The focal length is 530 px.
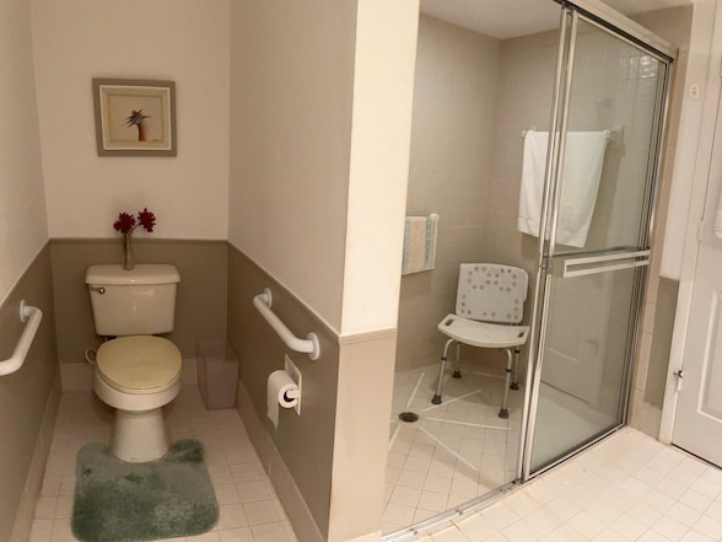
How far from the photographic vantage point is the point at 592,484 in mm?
2199

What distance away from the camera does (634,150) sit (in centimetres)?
239

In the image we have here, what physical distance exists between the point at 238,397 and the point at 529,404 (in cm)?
139

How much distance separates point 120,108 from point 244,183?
72 cm

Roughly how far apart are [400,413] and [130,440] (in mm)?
1295

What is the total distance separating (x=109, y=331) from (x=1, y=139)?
3.48 feet

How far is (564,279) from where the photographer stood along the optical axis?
218 centimetres

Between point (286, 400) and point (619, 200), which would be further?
point (619, 200)

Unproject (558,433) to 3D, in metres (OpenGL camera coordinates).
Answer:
(0.87, -0.71, -2.34)

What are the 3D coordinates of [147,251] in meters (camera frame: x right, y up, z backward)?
(-1.09, 0.10, -2.72)

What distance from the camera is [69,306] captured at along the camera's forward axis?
2.67 metres

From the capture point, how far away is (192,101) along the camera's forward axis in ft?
8.68

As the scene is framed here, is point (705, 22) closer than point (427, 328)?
Yes

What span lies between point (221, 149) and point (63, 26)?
2.80ft

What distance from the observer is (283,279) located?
1.96 meters

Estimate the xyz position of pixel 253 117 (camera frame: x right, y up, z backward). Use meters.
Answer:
(-0.46, 0.65, -2.27)

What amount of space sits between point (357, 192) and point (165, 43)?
1719mm

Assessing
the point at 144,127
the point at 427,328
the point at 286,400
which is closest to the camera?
the point at 286,400

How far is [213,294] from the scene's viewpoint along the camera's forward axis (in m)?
2.89

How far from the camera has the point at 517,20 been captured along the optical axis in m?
2.78

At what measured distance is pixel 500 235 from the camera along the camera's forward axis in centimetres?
322

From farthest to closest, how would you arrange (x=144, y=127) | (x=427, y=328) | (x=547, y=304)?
(x=427, y=328) → (x=144, y=127) → (x=547, y=304)

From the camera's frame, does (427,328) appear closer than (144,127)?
No
